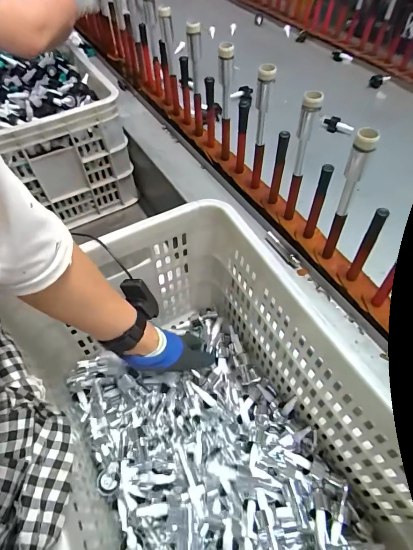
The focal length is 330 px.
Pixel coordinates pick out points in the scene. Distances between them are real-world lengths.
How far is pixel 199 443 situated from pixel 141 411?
102mm

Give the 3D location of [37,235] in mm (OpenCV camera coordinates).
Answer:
(-136, -31, 266)

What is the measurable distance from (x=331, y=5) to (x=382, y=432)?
138.3 centimetres

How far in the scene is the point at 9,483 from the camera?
9.94 inches

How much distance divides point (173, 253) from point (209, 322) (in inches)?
7.38

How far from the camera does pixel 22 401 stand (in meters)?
0.287

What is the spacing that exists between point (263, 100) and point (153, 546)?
2.108ft

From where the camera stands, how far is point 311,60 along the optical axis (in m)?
1.113

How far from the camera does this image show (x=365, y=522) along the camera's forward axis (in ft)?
1.553

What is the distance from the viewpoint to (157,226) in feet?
1.576

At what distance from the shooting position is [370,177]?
951mm

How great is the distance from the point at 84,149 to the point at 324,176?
1.762 feet

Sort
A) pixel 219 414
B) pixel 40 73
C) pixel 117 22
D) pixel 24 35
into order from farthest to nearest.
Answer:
pixel 117 22 > pixel 40 73 > pixel 24 35 > pixel 219 414

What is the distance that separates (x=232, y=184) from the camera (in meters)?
0.676

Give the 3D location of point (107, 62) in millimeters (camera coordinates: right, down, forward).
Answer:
(-309, -665, 1035)

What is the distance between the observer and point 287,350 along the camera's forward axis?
0.479m

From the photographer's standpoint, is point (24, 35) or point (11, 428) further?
point (24, 35)

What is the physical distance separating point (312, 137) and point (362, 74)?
1.235 feet

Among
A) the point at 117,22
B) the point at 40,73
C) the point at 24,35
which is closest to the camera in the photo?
the point at 24,35

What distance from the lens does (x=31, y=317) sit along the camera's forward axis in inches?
18.09

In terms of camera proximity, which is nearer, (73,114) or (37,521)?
(37,521)

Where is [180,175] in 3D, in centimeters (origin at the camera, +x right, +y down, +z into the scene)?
(-5.7, -21.3, 70.7)

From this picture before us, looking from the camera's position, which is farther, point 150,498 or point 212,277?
point 212,277
